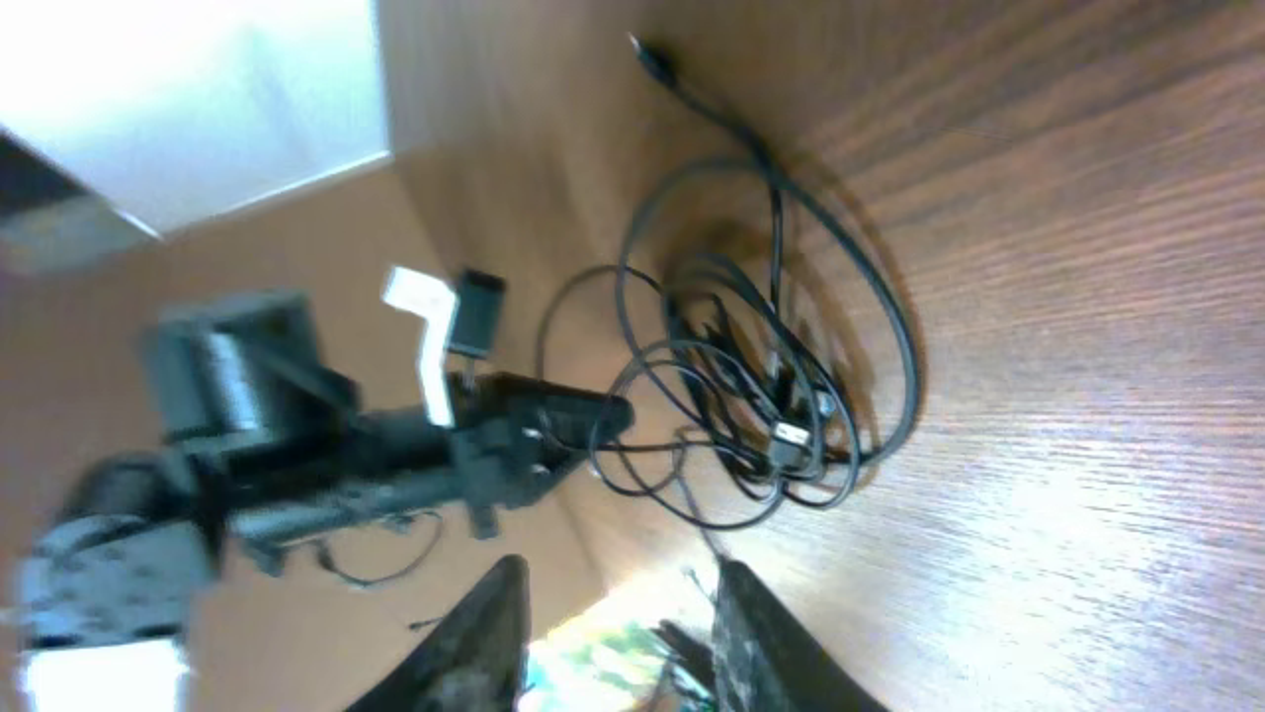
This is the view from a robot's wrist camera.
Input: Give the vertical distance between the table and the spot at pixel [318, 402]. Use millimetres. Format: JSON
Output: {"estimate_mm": 179}
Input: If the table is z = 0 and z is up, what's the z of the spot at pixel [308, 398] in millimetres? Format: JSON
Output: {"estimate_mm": 182}
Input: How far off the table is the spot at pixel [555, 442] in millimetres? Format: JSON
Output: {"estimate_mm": 82}
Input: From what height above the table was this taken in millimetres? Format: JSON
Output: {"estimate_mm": 142}
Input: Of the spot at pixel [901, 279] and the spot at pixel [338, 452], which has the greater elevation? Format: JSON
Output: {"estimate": "spot at pixel [338, 452]"}
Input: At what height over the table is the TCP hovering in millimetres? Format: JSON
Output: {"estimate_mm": 126}
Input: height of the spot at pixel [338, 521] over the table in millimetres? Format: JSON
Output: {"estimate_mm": 196}
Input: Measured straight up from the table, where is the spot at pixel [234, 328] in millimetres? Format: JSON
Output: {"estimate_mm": 193}
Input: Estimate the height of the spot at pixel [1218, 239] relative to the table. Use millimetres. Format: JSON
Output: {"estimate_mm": 0}
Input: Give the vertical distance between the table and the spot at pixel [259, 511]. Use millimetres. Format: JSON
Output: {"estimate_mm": 224}
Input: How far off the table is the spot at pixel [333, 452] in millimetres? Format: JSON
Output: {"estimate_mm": 184}
